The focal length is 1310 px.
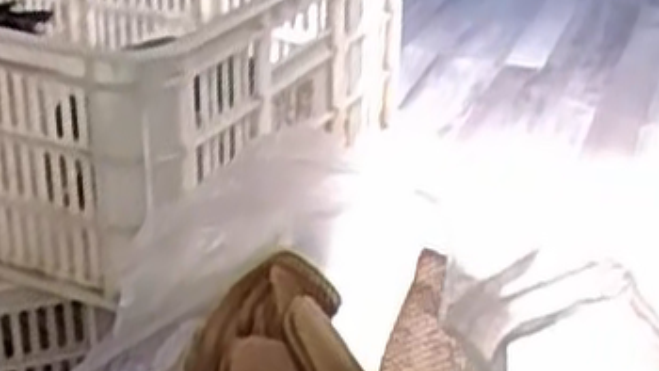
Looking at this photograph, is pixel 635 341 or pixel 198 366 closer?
pixel 635 341

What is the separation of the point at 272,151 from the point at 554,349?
0.854ft

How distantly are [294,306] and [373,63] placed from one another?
43.5cm

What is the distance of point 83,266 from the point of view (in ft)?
3.20

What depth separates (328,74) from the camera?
1.17m

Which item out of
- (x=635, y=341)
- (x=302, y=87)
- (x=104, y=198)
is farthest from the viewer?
(x=302, y=87)

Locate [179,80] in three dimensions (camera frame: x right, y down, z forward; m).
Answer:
(-0.103, -0.073, 0.901)

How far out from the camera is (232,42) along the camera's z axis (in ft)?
3.39

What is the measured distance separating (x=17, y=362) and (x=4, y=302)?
7.0 centimetres

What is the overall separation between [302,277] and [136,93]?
17.4cm

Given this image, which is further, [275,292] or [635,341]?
[275,292]

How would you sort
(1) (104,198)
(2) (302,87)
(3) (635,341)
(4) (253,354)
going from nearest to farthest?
1. (3) (635,341)
2. (4) (253,354)
3. (1) (104,198)
4. (2) (302,87)

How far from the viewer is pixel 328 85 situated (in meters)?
1.18

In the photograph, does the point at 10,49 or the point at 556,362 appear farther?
the point at 10,49

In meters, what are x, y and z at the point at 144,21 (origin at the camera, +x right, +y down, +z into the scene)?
(-0.213, -0.189, 1.496)

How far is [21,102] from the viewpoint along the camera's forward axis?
3.078 ft

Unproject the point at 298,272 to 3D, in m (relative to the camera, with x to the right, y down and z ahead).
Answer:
(-0.022, 0.061, 0.924)

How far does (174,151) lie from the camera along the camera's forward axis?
923mm

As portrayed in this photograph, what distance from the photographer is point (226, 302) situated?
0.91m

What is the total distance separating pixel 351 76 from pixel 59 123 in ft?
1.16

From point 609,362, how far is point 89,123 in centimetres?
39.8

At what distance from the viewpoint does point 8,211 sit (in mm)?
994

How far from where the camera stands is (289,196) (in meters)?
0.91
